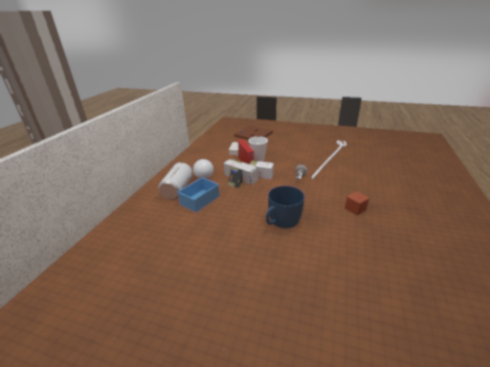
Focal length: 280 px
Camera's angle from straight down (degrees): 58 deg
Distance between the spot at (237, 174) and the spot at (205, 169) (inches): 4.2 inches
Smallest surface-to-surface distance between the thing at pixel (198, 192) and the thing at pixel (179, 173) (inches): 0.4 inches
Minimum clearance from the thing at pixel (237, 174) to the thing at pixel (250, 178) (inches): 0.5 inches
